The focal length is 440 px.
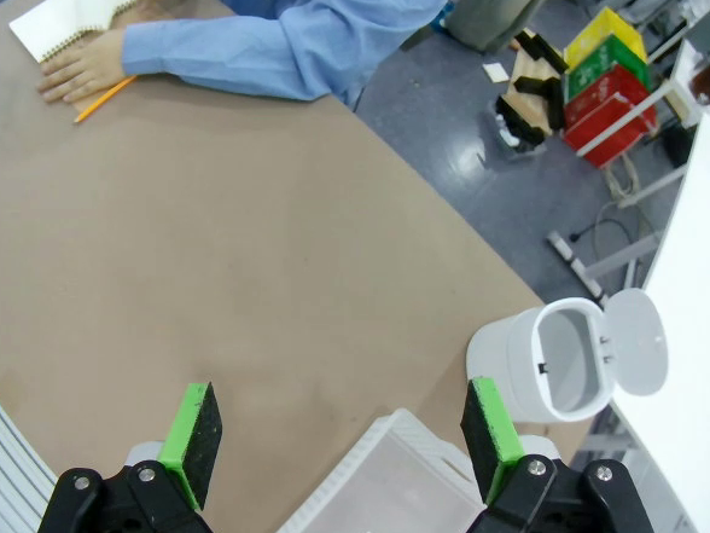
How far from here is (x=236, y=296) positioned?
0.481 m

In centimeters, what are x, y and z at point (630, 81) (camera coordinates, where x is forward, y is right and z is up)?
(175.8, 138.7, 92.7)

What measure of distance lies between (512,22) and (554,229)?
100.9 centimetres

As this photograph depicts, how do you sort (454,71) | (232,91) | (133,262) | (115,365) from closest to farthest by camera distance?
(115,365), (133,262), (232,91), (454,71)

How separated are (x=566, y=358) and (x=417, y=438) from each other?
231mm

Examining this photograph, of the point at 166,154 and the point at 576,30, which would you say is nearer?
the point at 166,154

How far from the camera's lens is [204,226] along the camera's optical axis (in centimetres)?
49.3

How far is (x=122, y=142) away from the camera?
1.612 feet

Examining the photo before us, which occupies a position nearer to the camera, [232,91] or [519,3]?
[232,91]

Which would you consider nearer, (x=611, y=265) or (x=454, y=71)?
(x=611, y=265)

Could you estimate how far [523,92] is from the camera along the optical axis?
2015 millimetres

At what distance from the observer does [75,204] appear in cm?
45.3

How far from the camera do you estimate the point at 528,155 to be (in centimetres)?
190.1

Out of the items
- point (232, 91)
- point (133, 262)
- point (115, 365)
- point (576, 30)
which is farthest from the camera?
point (576, 30)

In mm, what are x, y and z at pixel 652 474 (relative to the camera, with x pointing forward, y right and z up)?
(1270, 1145, -792)

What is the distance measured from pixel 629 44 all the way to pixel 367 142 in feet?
7.792

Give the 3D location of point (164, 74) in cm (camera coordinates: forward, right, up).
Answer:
(53.5, -26.5, 27.0)

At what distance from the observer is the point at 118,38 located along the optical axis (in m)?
0.491

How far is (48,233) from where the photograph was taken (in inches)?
17.07

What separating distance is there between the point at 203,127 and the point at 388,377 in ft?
1.280

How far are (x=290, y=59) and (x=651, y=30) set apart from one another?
144.15 inches

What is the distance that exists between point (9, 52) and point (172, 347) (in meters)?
0.548

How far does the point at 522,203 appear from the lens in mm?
1809
